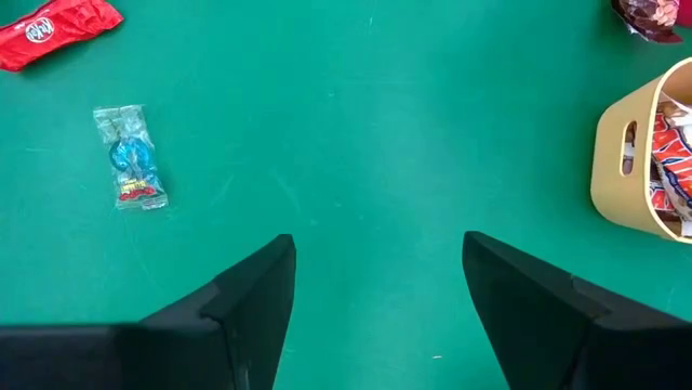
How would you describe where the red candy seen at (68, 21) is, relative to the fingers, on all three gripper axes? I need it in inches.
=> 7.9 inches left, then 3.3 inches up, then 6.6 inches forward
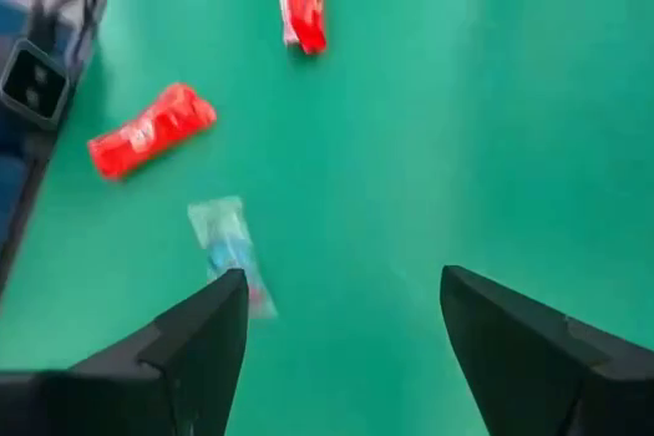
How would you describe where the red candy seen at (180, 113) is, relative to the fingers, on all three gripper axes? I need it in inches.
=> 3.7 inches left, then 1.2 inches up, then 7.2 inches forward
